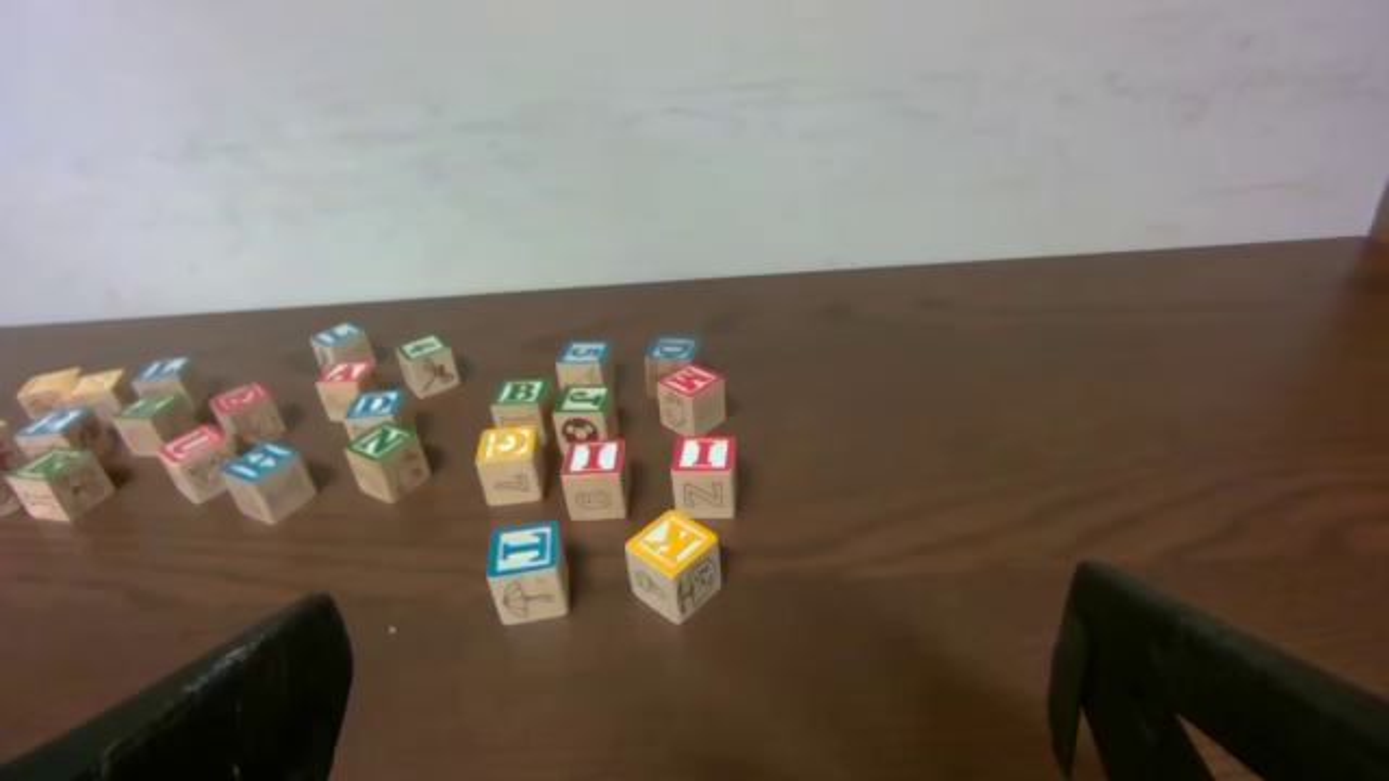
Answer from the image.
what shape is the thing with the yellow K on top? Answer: A cube
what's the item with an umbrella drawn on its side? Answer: A wooden alphabet block
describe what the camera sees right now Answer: Wooden alphabet blocks with red, blue, green and yellow tops are scattered on a dark wood surface in front of a pale wall, with black gripper fingers at the bottom corners.
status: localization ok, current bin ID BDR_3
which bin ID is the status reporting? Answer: The current bin ID is BDR_3.
Give your best guess for how wide the yellow block at (673, 567) is. Answer in centimetres. Answer: around 4.3 centimetres
